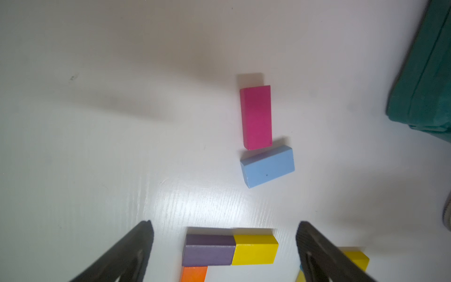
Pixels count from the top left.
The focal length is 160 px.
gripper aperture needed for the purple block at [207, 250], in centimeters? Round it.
3 centimeters
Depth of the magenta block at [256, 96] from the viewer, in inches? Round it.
6 inches
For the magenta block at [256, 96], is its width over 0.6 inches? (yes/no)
Yes
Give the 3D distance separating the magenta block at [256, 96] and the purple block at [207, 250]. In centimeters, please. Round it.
17 centimeters
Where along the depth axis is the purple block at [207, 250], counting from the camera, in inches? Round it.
7 inches
